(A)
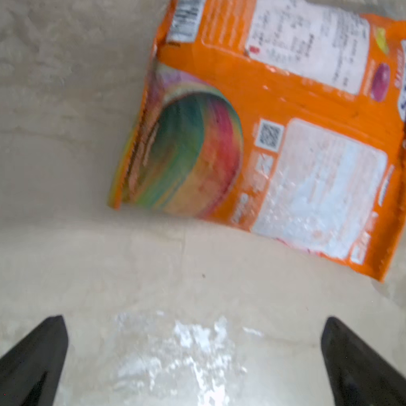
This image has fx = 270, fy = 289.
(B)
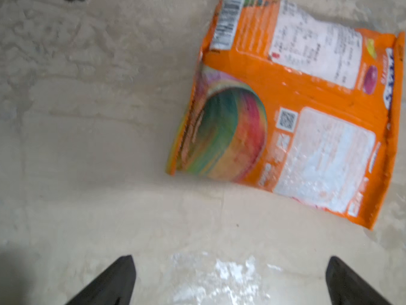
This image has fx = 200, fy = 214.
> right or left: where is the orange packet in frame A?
Right
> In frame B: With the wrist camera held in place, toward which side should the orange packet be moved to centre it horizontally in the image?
Left
